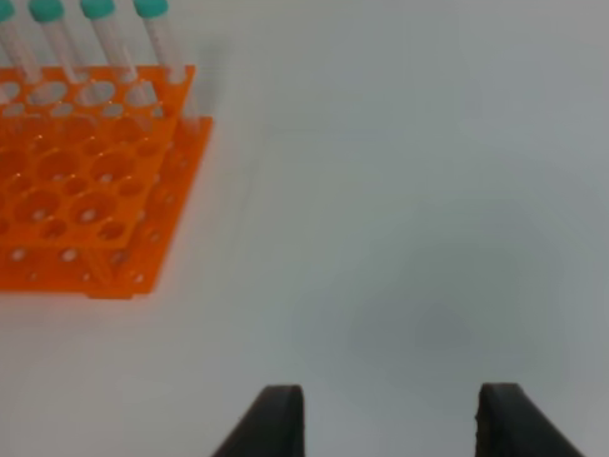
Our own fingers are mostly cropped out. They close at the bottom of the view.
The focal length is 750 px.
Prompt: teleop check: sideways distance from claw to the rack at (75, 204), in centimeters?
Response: left 17.0

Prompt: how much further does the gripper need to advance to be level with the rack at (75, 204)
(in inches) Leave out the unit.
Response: 12.7

